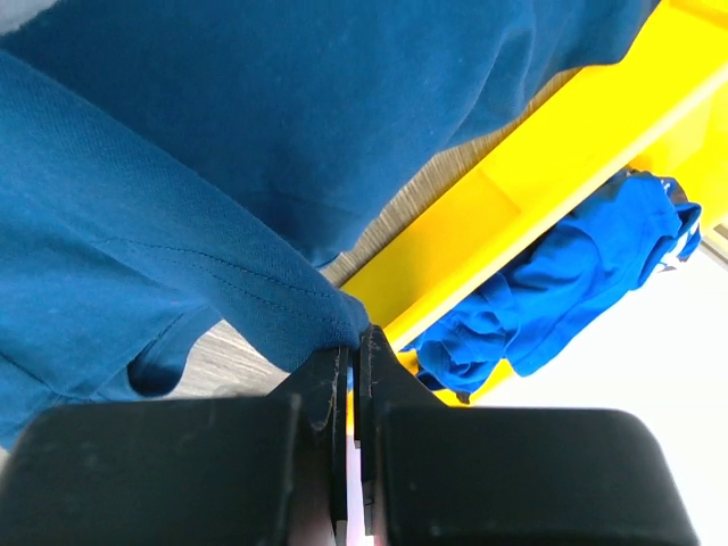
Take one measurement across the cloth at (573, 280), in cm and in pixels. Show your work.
Real size ≈ 23.5 cm
Edge pixels: (445, 386), (680, 192)
Size in pixels = √((680 - 445)² + (386 - 192)²) = 305 px
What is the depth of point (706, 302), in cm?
44.5
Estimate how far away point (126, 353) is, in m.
0.217
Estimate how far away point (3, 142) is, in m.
0.117
